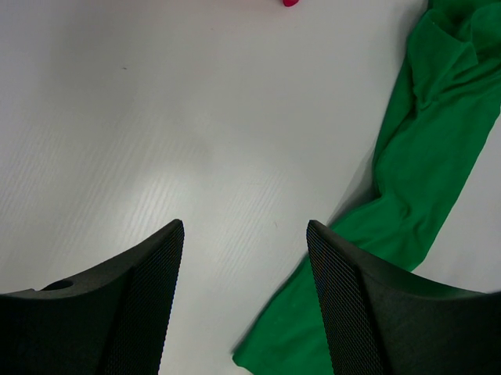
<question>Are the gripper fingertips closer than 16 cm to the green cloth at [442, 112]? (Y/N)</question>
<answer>N</answer>
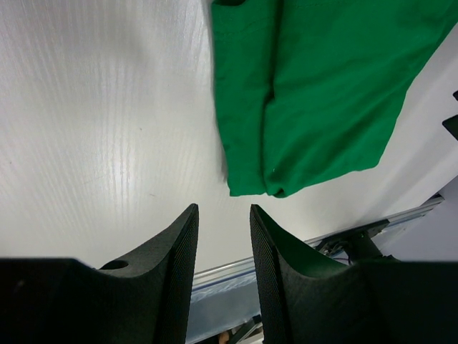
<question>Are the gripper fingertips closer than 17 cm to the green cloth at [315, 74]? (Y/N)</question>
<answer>Y</answer>
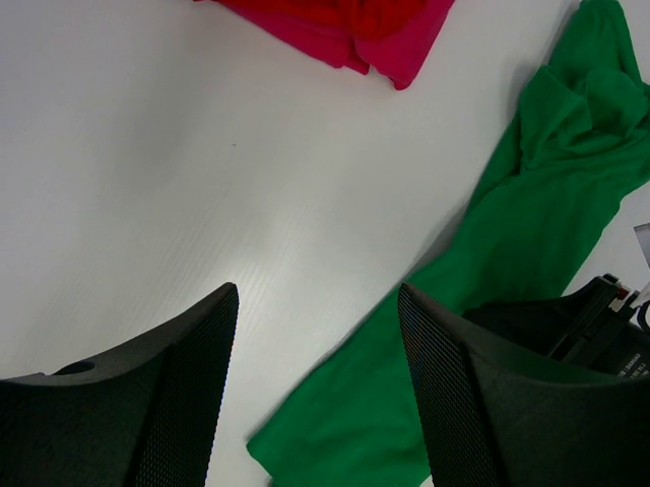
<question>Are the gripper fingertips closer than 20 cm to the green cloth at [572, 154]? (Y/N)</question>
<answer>N</answer>
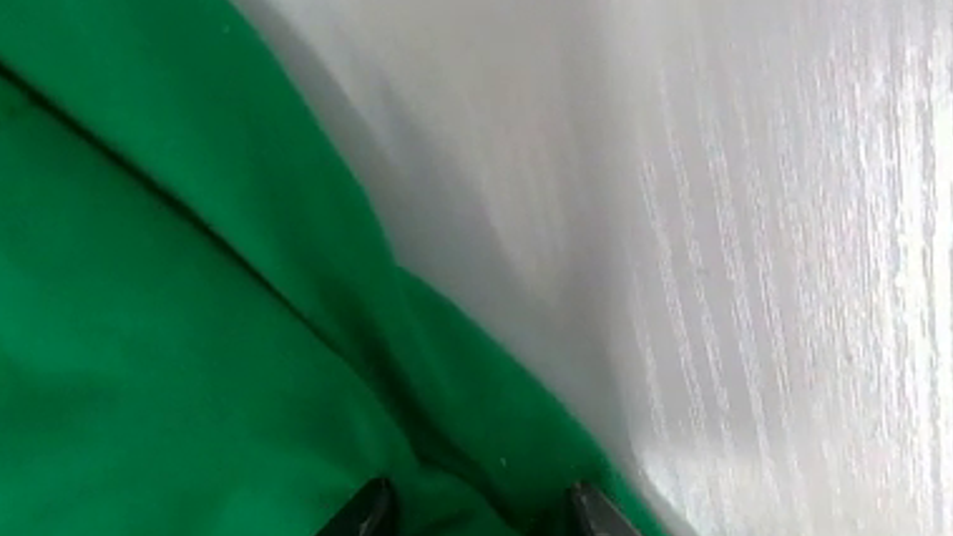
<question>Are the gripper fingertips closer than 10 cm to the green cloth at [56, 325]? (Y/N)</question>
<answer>Y</answer>
